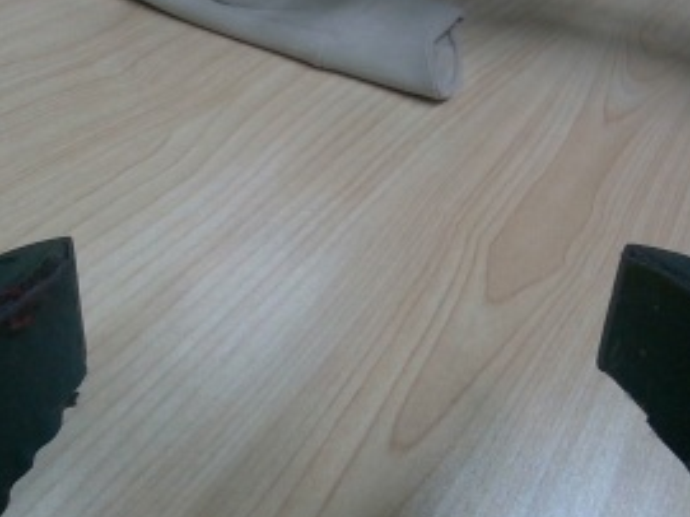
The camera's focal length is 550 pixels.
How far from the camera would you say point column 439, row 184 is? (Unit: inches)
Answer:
8.3
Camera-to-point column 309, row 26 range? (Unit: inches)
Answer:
10.4
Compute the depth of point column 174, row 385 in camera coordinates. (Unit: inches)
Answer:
5.6
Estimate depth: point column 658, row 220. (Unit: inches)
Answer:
8.4
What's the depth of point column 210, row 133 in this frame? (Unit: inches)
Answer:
8.3
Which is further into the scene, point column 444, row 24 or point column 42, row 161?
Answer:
point column 444, row 24
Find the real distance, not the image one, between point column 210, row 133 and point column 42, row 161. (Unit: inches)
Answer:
2.5
